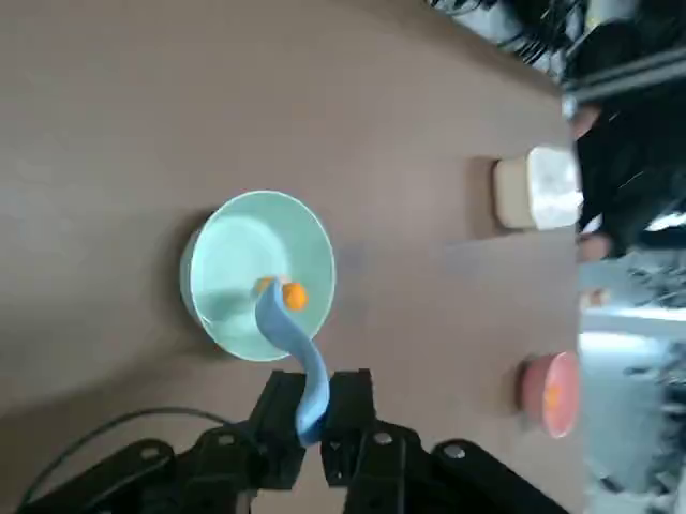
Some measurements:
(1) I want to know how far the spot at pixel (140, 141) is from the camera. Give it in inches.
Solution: 10.9 in
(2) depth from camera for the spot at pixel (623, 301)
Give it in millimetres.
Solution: 4505 mm
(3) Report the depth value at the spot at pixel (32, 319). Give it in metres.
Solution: 0.233 m
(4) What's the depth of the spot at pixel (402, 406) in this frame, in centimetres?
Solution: 46.7 cm
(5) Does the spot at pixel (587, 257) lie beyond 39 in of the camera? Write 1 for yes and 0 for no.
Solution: 1
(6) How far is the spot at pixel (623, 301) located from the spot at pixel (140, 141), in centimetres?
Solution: 531.2 cm
